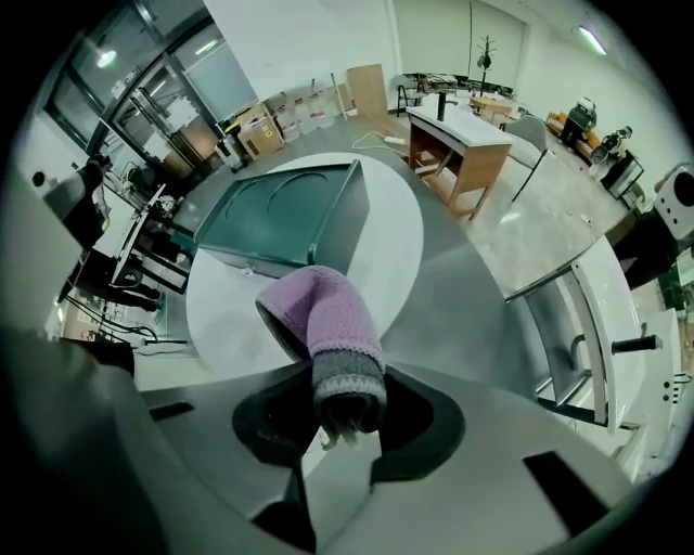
(1) Let me check the distance from the purple knitted cloth at x=324, y=310 to the teal box at x=277, y=216. (in cm)
Solution: About 13.4 centimetres
(2) Depth to pixel x=270, y=150, please. (in cm)
Solution: About 181.8 centimetres
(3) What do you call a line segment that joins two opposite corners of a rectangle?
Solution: It is called a diagonal.
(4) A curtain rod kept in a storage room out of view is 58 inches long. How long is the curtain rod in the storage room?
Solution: 58 inches
(5) Next, the distance between the round white table at x=397, y=255 and pixel x=467, y=270. (in cm)
Solution: About 81.7 centimetres
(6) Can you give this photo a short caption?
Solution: Gripper with knitted item in a workshop
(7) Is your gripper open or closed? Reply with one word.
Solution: Closed
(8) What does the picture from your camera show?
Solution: It shows a purple and grey knitted item at your gripper, with a dark green box on a round white surface behind it and a cluttered workroom all around.
